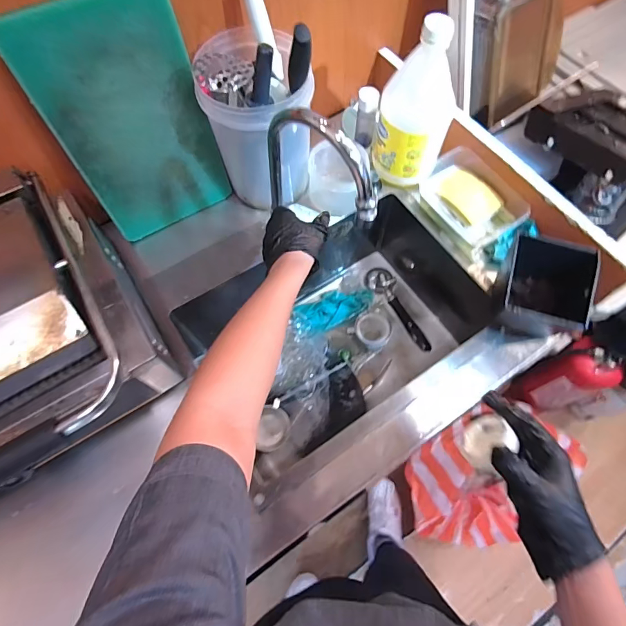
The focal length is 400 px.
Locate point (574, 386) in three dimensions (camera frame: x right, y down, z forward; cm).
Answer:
(70.0, 19.5, 105.6)

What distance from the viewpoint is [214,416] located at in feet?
1.09

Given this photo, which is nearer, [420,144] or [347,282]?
[420,144]

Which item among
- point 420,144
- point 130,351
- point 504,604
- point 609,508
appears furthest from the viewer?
point 609,508

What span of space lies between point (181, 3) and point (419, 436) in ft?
2.14

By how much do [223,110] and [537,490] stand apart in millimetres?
547

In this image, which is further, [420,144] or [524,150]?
[524,150]

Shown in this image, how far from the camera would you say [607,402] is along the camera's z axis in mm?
1199

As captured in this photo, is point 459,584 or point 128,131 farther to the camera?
point 459,584

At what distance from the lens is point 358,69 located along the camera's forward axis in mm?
755

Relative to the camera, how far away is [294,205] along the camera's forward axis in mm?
737

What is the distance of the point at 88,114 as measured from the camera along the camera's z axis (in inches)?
20.43

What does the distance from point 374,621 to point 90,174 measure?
0.61 meters

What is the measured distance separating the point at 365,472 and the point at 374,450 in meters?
0.03

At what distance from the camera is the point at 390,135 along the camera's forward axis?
0.65 m

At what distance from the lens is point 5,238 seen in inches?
18.85

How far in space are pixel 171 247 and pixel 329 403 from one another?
0.41m

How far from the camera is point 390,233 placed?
885 millimetres

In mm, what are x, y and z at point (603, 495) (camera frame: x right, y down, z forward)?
(880, 551, 1202)

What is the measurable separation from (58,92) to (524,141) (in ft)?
2.45

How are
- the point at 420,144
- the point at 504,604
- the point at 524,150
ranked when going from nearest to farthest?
the point at 420,144
the point at 524,150
the point at 504,604

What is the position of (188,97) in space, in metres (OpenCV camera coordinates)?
(-0.174, -0.305, 0.566)

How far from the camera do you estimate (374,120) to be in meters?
0.67
